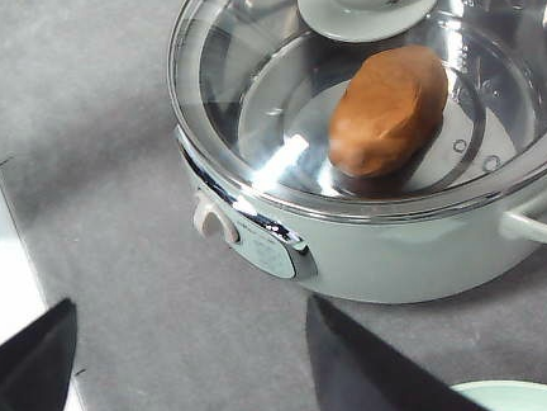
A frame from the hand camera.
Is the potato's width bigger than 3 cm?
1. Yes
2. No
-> 1
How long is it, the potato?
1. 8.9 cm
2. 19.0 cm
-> 1
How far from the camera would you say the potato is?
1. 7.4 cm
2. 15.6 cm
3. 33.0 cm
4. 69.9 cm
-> 3
